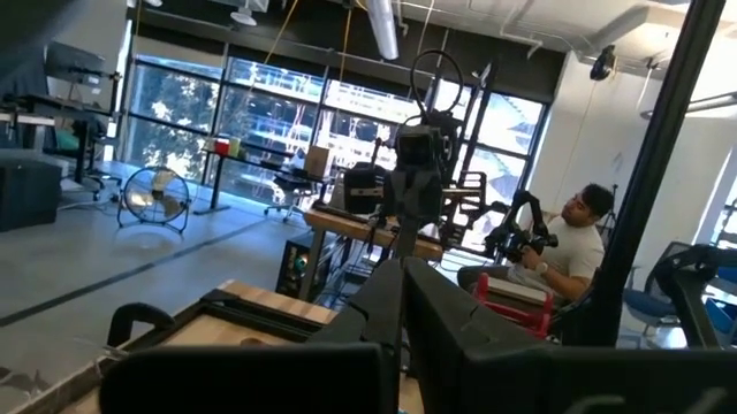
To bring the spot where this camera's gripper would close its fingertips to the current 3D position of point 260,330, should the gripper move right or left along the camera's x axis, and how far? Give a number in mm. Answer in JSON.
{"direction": "left", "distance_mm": 230}

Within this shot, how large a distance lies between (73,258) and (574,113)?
5029mm

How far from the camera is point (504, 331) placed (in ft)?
0.209

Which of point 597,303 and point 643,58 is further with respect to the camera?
point 643,58

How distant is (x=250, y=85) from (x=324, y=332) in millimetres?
5247

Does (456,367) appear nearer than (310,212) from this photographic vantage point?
Yes

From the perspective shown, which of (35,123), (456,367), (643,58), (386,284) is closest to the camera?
(456,367)

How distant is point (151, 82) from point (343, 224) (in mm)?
4348

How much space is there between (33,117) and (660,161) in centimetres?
394.0

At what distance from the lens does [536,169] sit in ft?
14.589

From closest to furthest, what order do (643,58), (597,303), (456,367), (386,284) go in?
1. (456,367)
2. (386,284)
3. (597,303)
4. (643,58)

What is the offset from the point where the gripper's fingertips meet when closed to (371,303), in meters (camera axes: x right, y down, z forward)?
(-0.010, -0.001, -0.035)

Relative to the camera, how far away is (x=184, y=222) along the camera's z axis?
3801 mm

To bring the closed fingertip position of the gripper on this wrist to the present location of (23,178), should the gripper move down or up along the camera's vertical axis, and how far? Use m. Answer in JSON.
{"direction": "up", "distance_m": 0.257}

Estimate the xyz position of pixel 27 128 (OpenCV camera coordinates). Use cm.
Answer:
(-273.9, -65.8, 294.3)

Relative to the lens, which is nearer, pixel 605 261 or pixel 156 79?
pixel 605 261

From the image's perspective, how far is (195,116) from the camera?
4.863 meters

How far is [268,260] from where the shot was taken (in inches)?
139.68

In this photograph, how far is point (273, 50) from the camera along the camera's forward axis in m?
4.681

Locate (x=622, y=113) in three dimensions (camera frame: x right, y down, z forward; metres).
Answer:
(2.894, -1.121, 4.249)

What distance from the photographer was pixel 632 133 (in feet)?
13.930

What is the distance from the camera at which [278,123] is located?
4.813m

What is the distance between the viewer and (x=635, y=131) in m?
4.239

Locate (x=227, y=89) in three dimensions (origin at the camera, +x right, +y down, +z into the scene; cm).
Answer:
(-186.3, -158.1, 482.7)

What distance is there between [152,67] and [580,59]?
5287mm

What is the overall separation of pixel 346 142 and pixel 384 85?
2.767 feet

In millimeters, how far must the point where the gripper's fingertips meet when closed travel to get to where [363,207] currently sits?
408
